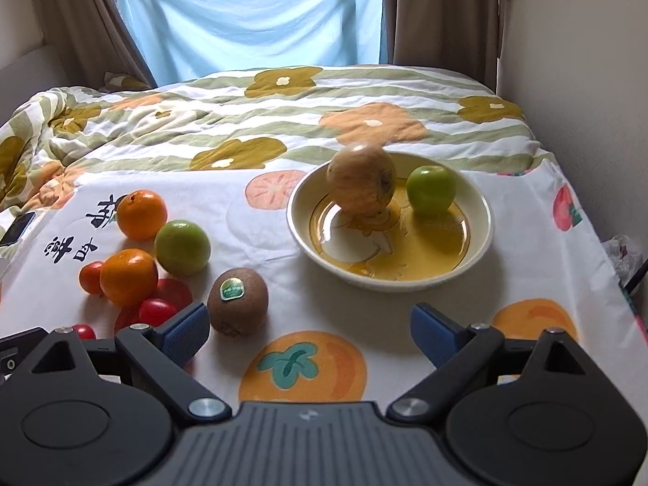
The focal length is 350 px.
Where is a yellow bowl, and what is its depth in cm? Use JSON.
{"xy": [311, 189], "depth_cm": 36.9}
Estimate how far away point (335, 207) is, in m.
0.369
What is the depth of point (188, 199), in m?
0.419
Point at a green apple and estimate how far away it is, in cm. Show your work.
Pixel: (182, 244)
Endpoints: (182, 220), (182, 276)
Span in the image = 276 - 220 = 56 px
Physical span ≈ 5.2 cm
Distance = focal length · physical span / span in the image = 350 · 5.2 / 56 = 32.5 cm
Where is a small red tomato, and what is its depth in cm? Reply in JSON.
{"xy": [156, 311], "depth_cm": 26.5}
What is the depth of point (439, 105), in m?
0.976
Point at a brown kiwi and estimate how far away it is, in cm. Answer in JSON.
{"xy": [239, 307], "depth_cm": 25.1}
